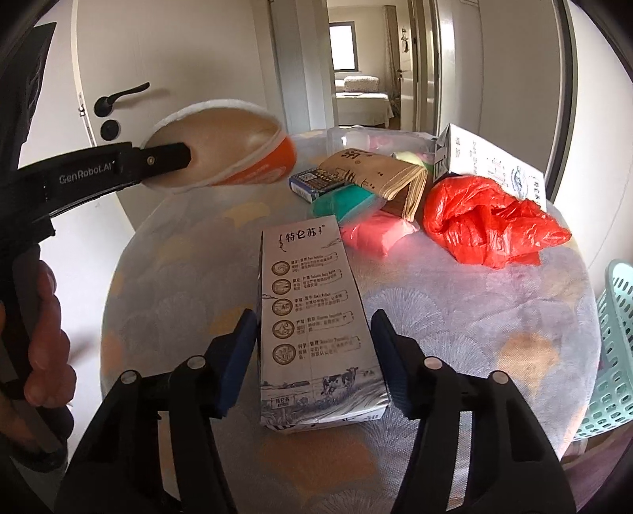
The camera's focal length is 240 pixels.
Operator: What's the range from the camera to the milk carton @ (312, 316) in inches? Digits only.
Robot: 4.2
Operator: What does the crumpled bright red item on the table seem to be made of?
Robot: It seems to be made of thin plastic.
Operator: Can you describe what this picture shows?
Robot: A gripper's black jaws reach toward a carton on a cloth-covered round table with assorted packaging on it, while a hand at the left holds another gripping tool near a paper cup.
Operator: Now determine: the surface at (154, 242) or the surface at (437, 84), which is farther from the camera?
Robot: surface at (437, 84)
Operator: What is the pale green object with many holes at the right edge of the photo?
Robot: A plastic basket
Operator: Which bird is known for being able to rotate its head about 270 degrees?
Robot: The owl is known for turning its head that far.
